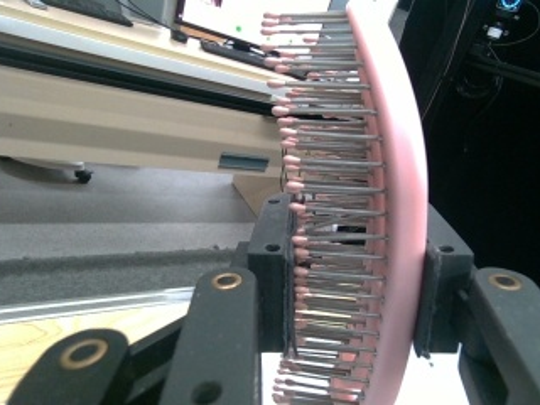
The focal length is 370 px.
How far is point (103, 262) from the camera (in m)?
1.296
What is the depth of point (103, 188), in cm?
167.0
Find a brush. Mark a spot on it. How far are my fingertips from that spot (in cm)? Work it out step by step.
Where the fingertips would meet: at (339, 223), depth ≈ 11.2 cm
Brush: at (346, 113), depth ≈ 9.0 cm
Forward = object depth - fingertip depth = 9.0 - 11.2 = -2.2 cm
Right of the fingertips ≈ 0.0 cm
Down from the fingertips ≈ -2.8 cm
Straight-line distance = √(forward² + right² + down²) = √((-2.2)² + 0.0² + (-2.8)²) = 3.6 cm
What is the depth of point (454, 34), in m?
1.252
